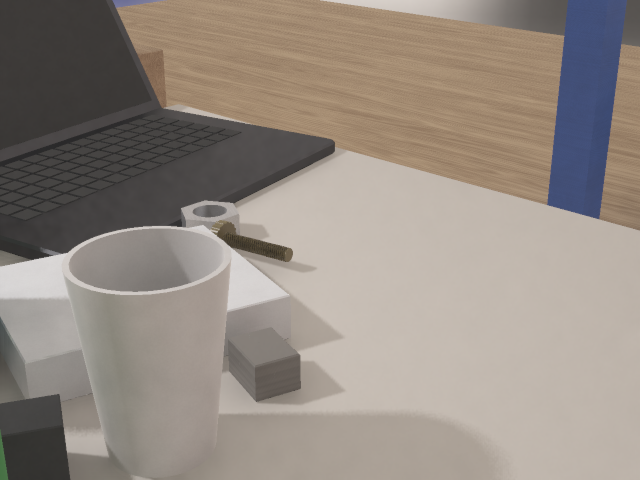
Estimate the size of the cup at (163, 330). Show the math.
True span ~ 11.4 cm
Opposite edges: (138, 227), (197, 466)
Span in pixels = sqrt((197 - 138)**2 + (466 - 227)**2) = 246 px
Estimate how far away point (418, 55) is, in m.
4.631
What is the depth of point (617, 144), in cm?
328.6
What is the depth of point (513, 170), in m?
3.029
